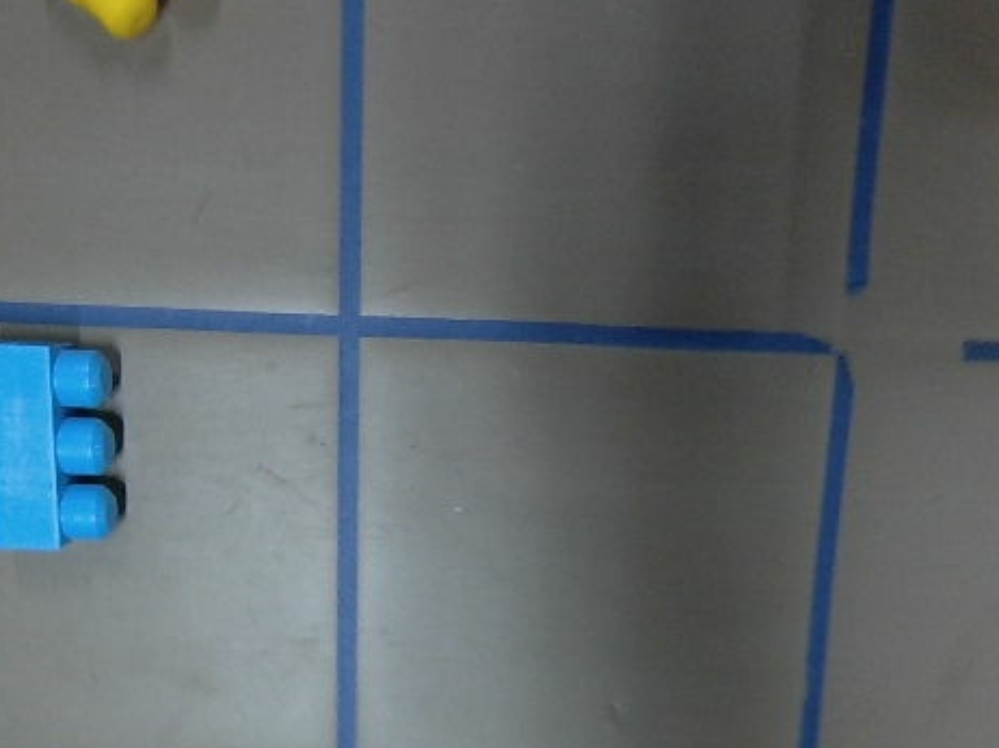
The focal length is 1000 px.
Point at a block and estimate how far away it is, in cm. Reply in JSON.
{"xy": [42, 455], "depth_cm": 45.7}
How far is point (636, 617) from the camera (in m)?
0.507
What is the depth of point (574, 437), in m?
0.488
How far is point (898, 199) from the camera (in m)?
0.466
